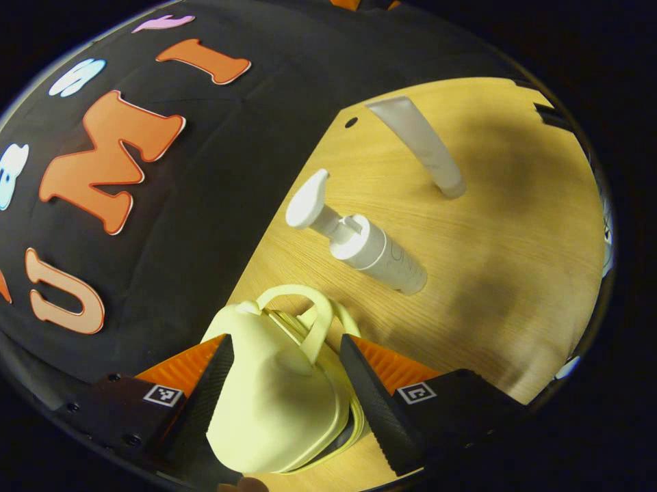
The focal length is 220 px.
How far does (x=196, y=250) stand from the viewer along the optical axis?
1.756 feet

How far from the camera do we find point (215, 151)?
1.618ft

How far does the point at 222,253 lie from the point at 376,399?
2.041ft

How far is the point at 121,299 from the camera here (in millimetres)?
401

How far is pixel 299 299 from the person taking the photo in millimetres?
419

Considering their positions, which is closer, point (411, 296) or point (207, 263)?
point (411, 296)

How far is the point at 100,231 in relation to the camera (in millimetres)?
321

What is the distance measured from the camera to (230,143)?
1.684ft

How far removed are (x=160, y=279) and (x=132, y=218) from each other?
216mm

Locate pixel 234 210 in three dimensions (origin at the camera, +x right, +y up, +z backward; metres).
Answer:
(-0.269, 0.121, -0.584)

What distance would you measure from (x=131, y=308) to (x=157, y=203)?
37.3cm

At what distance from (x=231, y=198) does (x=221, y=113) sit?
0.30 metres

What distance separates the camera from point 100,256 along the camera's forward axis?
334mm

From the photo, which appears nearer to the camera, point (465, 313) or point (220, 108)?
point (465, 313)

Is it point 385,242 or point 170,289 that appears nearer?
point 385,242

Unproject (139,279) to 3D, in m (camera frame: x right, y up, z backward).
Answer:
(-0.509, -0.104, -0.429)

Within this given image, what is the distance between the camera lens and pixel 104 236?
0.33m
